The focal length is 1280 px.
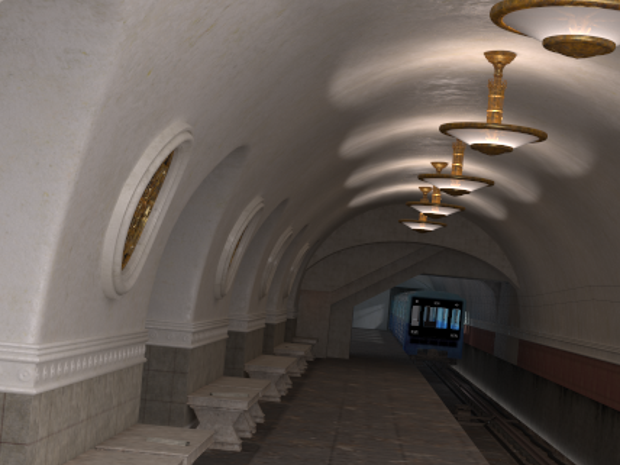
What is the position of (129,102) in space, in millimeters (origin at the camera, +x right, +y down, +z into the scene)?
(-949, -685, 6818)

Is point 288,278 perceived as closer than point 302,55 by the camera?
No

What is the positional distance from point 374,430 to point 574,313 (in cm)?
873

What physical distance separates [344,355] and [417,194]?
262 inches

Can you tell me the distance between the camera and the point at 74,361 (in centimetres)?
754

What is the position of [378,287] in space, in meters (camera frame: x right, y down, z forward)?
(1.80, 1.44, 33.55)

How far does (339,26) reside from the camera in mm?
9449

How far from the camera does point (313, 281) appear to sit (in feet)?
105

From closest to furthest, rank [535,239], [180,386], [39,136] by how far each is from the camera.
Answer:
[39,136] < [180,386] < [535,239]

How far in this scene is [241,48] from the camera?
321 inches

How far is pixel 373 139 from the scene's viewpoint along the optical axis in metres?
17.2

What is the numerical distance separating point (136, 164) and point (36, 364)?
1.60 meters

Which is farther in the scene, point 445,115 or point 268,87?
point 445,115

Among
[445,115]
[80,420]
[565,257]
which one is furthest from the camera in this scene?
[565,257]

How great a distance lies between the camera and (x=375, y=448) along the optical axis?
13.9 metres

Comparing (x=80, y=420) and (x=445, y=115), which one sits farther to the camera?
(x=445, y=115)

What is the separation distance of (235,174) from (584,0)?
584 cm

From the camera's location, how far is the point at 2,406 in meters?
6.64

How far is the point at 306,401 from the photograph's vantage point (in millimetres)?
19083

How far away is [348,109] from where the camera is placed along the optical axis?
13.6 metres

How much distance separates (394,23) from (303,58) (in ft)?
2.78

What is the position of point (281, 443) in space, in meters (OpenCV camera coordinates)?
(-0.30, 2.25, 13.59)

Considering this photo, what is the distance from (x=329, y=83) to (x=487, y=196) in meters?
13.7
